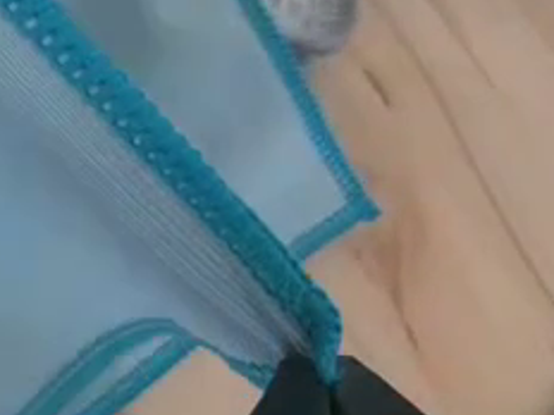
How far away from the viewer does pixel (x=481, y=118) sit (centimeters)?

around 24.3 cm

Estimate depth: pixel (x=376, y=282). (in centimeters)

around 21.8 cm

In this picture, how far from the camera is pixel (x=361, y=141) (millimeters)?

around 223 mm

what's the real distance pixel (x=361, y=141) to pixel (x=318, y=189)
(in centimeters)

around 2.3 cm

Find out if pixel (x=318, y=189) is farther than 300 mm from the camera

nope

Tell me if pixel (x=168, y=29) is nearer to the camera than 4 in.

nope

